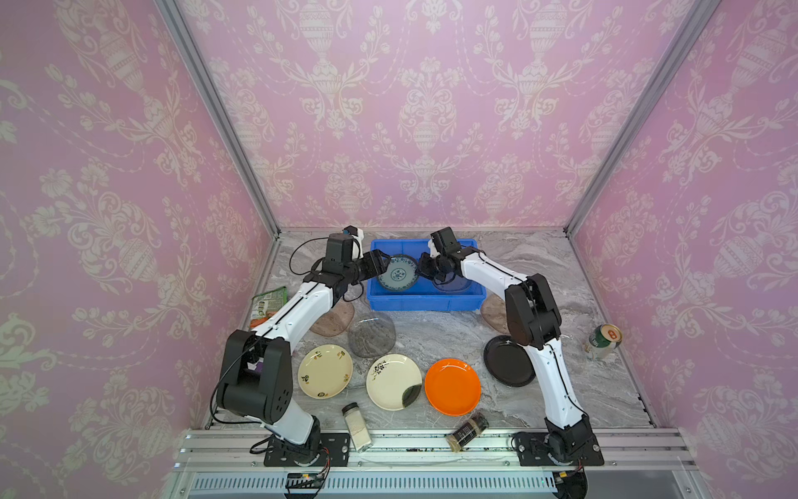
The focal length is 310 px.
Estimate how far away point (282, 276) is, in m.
1.100
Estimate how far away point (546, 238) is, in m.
1.212
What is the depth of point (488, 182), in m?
1.099
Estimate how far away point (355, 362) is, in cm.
90.0
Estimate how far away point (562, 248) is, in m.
1.183
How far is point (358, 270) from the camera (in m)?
0.767
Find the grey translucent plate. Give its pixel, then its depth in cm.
(372, 334), 95.6 cm
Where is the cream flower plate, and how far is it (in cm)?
(327, 368), 86.9 cm
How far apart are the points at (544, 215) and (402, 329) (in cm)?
73.6
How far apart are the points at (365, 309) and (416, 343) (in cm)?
20.1
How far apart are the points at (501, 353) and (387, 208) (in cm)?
65.7
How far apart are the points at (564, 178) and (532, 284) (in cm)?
62.2
